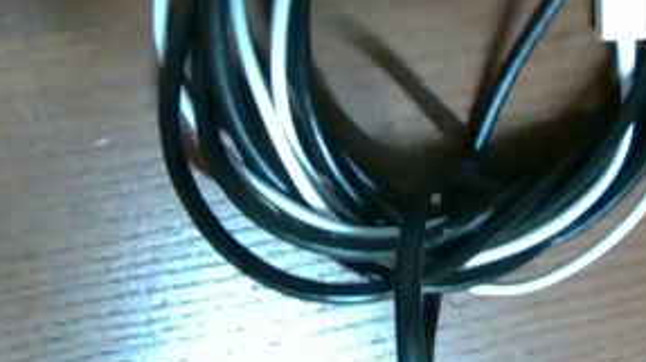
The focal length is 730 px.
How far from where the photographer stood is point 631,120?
16.5 centimetres

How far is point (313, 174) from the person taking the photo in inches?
6.07

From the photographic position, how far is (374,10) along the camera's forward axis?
163 mm

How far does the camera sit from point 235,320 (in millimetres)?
179

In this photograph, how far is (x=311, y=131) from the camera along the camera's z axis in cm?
15.2

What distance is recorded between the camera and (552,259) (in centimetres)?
19.0

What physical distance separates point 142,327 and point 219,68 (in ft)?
0.220

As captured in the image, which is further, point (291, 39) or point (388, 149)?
point (388, 149)

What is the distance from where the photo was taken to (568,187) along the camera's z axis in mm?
167

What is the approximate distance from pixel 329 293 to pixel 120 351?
2.00 inches

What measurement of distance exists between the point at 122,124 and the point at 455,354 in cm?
10.2

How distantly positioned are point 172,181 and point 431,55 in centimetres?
6.5

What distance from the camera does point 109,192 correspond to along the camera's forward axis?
165 mm

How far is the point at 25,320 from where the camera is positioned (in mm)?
171

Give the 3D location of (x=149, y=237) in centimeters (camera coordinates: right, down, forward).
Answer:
(-3.8, 1.2, 17.0)

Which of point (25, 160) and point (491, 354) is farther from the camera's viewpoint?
point (491, 354)

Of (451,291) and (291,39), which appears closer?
(291,39)

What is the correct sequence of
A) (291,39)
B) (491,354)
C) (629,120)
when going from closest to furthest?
1. (291,39)
2. (629,120)
3. (491,354)

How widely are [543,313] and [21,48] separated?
0.142 m

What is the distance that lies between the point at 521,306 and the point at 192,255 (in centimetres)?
8.7

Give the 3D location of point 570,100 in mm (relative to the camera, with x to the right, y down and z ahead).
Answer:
(62, -20, 178)

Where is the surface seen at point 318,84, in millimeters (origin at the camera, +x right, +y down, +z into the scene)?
(-1, -22, 166)

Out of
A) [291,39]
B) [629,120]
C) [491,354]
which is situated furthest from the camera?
[491,354]
